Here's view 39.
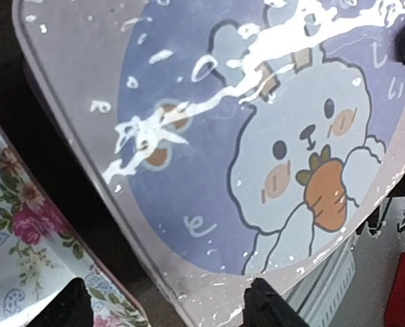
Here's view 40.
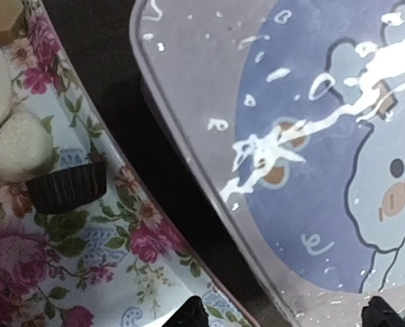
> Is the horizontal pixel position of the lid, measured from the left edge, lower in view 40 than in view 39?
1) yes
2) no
2
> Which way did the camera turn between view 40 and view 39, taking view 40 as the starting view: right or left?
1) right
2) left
1
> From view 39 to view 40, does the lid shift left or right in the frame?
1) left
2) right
2
